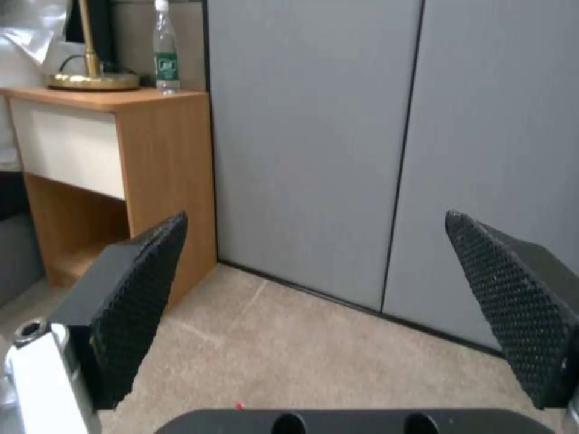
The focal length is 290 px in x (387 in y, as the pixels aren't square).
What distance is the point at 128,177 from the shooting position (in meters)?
0.65

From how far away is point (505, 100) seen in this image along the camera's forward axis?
22.25 inches

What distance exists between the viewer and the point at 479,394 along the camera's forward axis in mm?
612

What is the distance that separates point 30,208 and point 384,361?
3.222 feet

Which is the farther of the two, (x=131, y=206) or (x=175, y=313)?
(x=175, y=313)

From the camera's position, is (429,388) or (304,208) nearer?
(429,388)

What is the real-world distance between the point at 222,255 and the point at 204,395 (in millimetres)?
433

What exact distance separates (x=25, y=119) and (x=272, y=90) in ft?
2.02

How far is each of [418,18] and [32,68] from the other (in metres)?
0.96

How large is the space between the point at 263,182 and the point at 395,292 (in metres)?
0.43

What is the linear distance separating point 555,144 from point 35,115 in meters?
1.12

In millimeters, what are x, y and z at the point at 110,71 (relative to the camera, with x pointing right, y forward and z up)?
(-585, 949, 352)

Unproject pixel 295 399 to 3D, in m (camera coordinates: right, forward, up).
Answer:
(0.010, 0.607, -0.287)

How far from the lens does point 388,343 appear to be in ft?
2.39

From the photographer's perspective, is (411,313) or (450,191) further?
(411,313)

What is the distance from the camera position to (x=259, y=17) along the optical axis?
2.451 ft

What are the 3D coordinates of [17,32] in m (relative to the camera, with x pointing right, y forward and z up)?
(-0.696, 0.746, 0.349)

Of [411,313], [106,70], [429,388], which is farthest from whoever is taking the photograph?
[106,70]

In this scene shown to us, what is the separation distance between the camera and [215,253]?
39.81 inches

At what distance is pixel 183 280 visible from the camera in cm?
87.0

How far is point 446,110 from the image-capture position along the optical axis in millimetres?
614

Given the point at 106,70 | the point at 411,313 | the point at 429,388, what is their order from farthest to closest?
the point at 106,70
the point at 411,313
the point at 429,388

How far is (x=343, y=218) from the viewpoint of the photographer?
79.1cm
